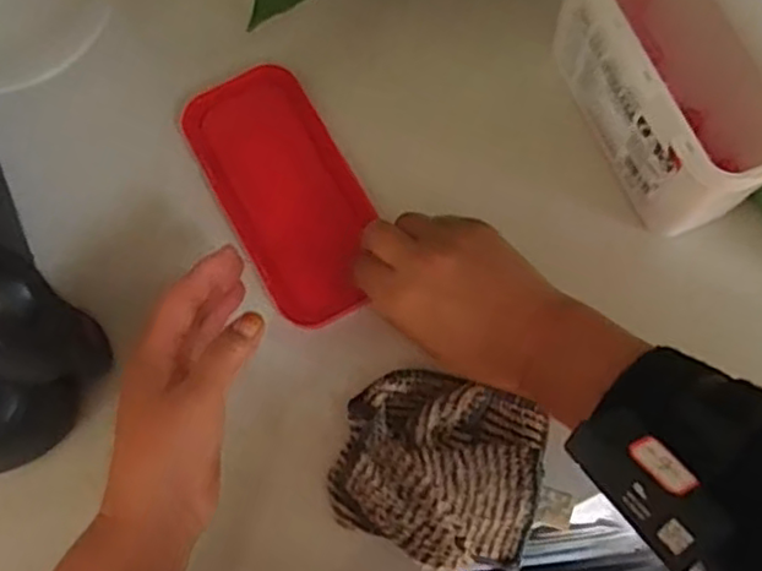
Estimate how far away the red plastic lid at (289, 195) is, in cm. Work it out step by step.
Opposite edges: (226, 80), (354, 310)
Real span: about 17.4 cm
Apparent span = sqrt((354 - 226)^2 + (310 - 80)^2) = 263 px
Focal length: about 780 px
Depth = focal length * real span / apparent span = 780 * 17.4 / 263 = 51.6 cm
